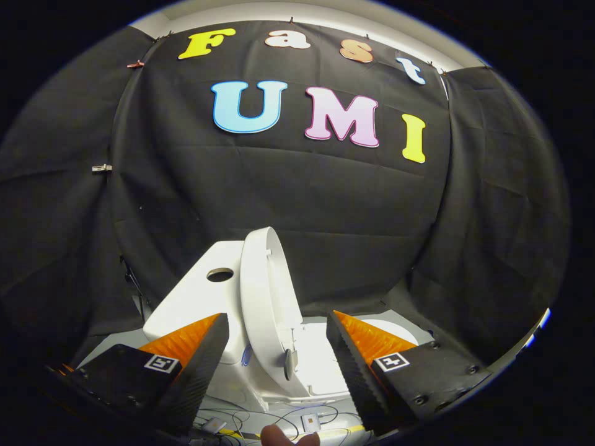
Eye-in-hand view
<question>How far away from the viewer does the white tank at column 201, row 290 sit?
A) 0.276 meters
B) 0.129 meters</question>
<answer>A</answer>
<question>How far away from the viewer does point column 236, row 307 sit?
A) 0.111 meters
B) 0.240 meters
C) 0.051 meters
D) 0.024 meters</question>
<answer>B</answer>
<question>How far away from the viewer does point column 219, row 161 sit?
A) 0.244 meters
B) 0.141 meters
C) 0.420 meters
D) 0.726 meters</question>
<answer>D</answer>
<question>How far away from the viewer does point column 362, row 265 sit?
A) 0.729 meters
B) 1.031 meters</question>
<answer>B</answer>
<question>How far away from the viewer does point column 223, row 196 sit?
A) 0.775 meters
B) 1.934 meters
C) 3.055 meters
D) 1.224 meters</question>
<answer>A</answer>
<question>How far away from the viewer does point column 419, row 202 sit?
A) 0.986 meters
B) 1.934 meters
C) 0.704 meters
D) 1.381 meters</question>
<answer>A</answer>
